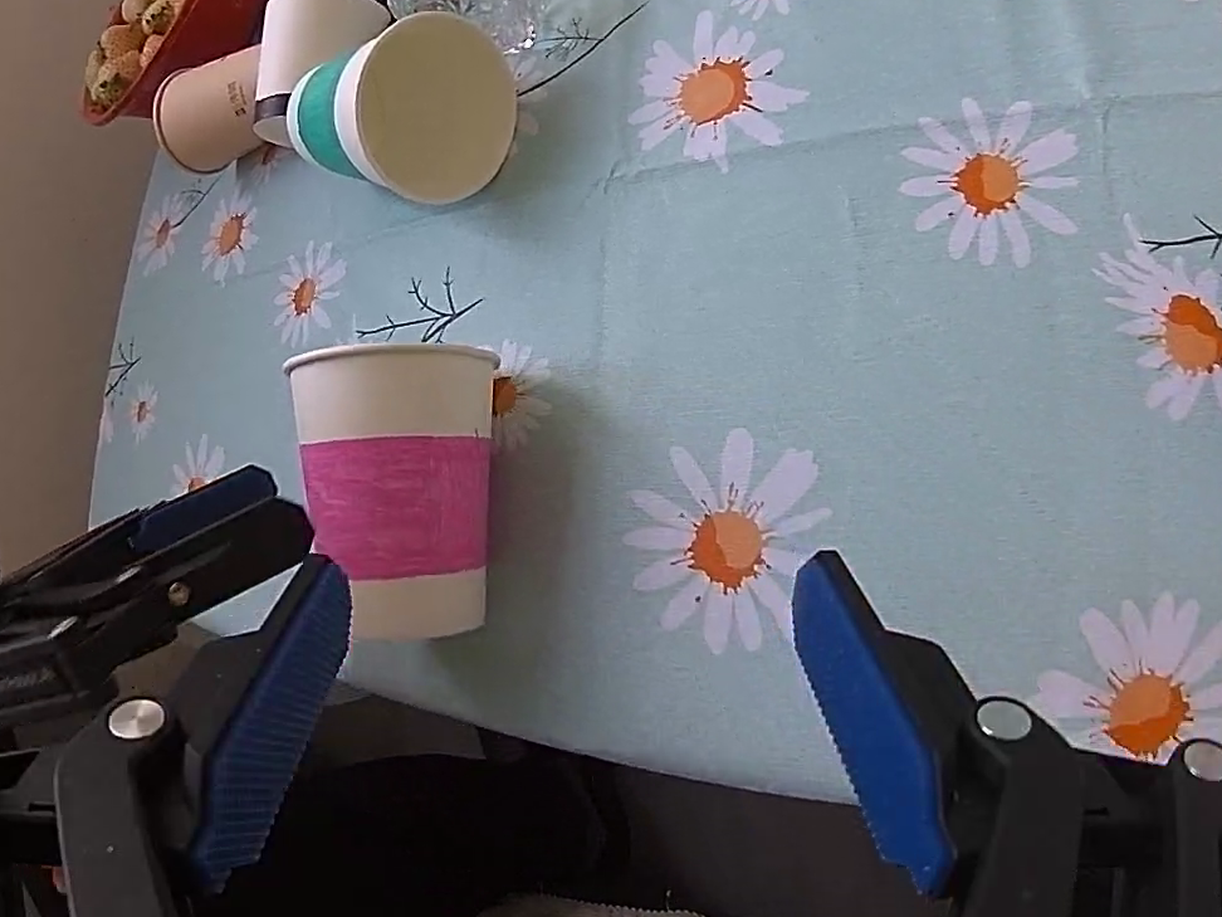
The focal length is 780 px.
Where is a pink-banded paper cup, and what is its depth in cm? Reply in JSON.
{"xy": [389, 420], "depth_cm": 23.0}
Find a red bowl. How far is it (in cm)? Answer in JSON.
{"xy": [214, 23], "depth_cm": 44.4}
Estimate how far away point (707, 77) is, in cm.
26.6
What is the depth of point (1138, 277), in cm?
16.9
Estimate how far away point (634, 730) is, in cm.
22.7
